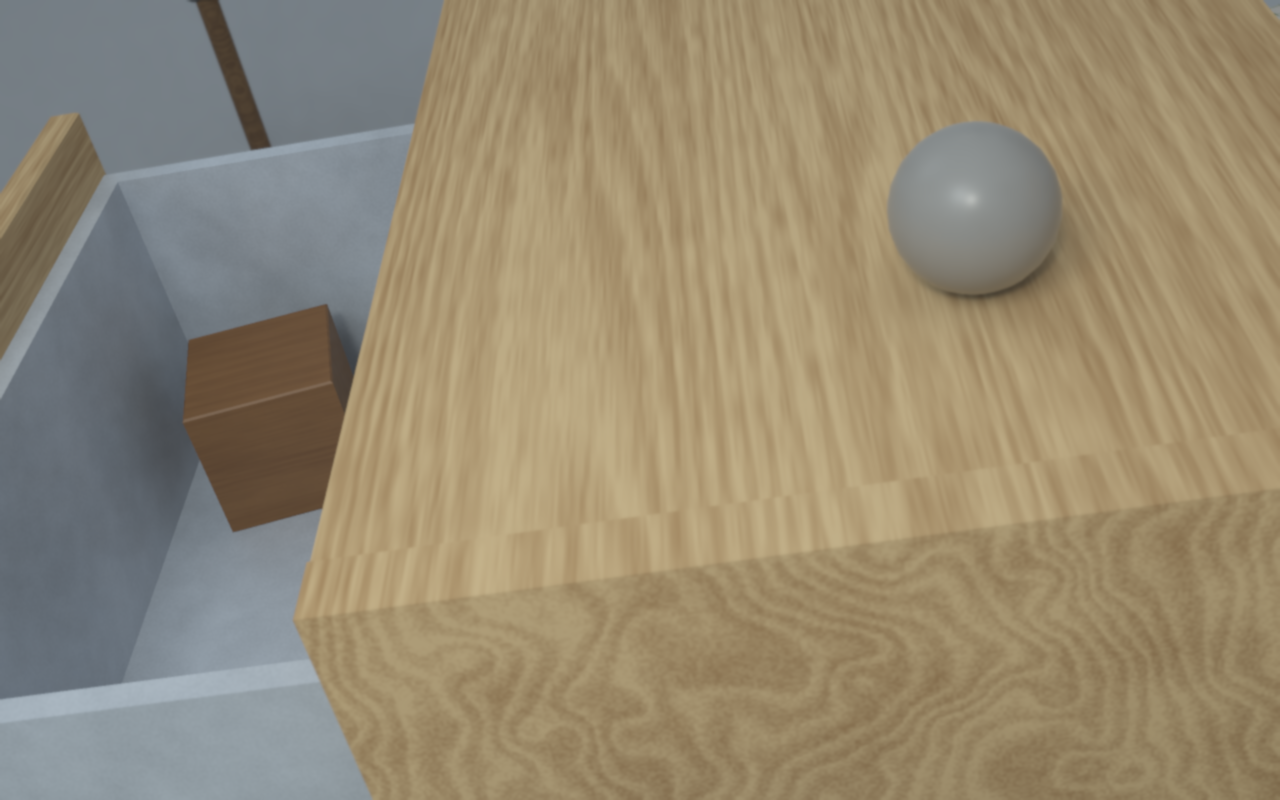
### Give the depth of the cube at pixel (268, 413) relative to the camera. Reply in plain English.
That's 57.3 cm.

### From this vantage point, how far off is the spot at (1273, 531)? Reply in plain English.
The spot at (1273, 531) sits about 29.9 cm away.

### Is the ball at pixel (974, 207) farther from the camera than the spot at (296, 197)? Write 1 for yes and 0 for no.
0

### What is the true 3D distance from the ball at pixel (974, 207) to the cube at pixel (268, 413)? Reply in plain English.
Close to 32.4 cm.

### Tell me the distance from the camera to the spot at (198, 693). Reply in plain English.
36.8 cm.

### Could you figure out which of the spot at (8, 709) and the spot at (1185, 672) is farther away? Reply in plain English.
the spot at (8, 709)

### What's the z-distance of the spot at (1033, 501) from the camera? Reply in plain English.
Its depth is about 30.2 cm.

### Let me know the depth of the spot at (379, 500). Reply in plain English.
I'd estimate 33.9 cm.

